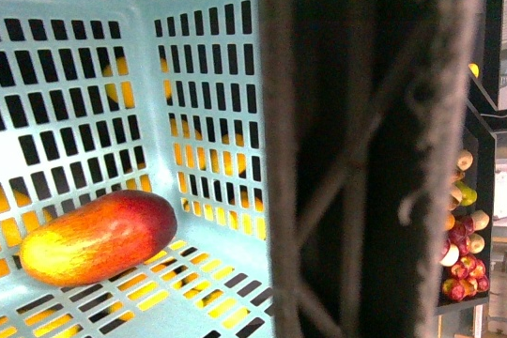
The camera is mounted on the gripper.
Query: Measure the width of the red-to-yellow mango @ (99,238) from the image. Round it.
Result: 5 cm.
